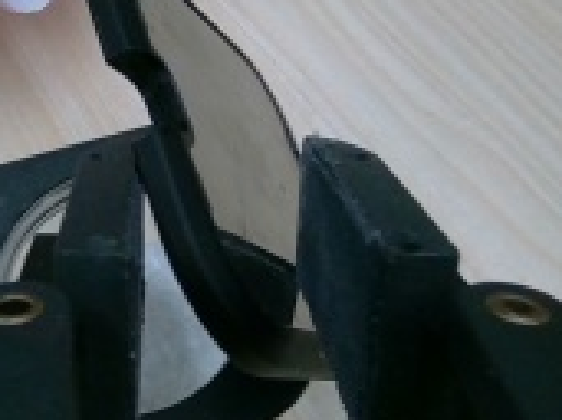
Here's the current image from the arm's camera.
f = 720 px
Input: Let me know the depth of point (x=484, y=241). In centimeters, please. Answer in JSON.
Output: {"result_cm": 26.5}
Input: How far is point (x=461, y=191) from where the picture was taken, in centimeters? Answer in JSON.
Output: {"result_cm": 27.2}
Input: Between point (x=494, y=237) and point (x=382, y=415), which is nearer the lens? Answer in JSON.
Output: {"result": "point (x=382, y=415)"}
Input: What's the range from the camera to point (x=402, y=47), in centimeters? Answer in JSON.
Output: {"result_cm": 29.7}
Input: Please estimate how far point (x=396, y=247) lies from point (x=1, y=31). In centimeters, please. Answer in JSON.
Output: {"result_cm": 24.5}
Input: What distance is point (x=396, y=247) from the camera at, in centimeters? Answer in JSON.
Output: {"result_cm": 7.8}
